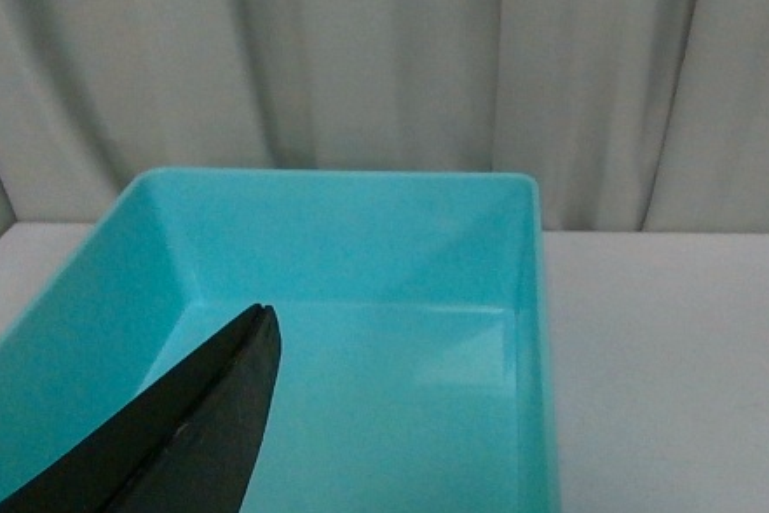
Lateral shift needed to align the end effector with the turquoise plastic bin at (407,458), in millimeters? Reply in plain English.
The lateral move that lines the hand up with the turquoise plastic bin at (407,458) is 51 mm left.
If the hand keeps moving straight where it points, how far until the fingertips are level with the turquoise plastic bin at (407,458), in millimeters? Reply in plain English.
Looking down the gripper's axis, the fingertips are behind the turquoise plastic bin at (407,458) by 166 mm.
